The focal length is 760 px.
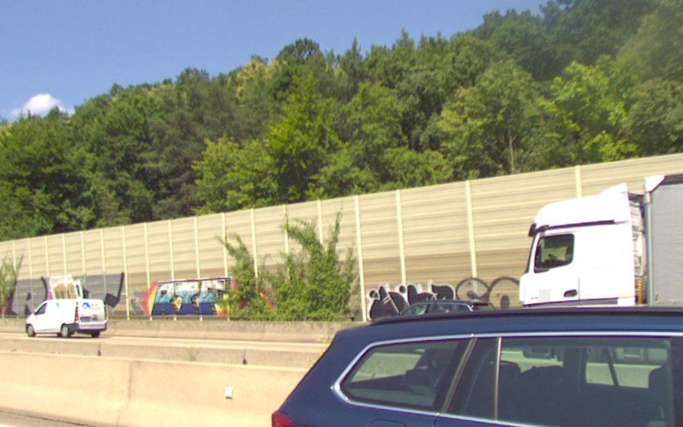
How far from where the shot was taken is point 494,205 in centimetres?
2811

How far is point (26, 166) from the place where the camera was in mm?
54667

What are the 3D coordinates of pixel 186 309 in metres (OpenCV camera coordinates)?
(-7.85, 4.69, 37.76)

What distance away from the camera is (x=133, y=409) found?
8.55m

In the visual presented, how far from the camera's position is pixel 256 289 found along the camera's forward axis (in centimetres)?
3479

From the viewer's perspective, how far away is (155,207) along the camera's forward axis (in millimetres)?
69520

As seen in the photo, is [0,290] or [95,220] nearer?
[0,290]

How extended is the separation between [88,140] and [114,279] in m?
35.7

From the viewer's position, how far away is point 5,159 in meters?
53.3

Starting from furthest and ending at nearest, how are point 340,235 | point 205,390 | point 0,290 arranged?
point 0,290 → point 340,235 → point 205,390

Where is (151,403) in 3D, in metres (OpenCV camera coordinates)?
(-2.17, 2.10, 8.42)

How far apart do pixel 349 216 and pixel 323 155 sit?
51.5ft

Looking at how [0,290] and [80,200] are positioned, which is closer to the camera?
[0,290]

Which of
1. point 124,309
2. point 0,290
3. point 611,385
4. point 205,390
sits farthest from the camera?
point 0,290

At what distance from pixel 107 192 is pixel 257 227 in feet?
126

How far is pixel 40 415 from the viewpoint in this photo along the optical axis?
9.46 metres

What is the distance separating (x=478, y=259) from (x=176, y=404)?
21.2 m

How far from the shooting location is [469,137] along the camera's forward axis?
37.7 m

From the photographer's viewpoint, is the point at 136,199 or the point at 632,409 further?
the point at 136,199

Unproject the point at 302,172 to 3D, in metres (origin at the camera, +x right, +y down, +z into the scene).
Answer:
(-2.62, -2.64, 50.83)

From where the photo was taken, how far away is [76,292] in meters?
44.0

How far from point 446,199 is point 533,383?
26176mm

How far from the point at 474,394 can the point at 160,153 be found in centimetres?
6933
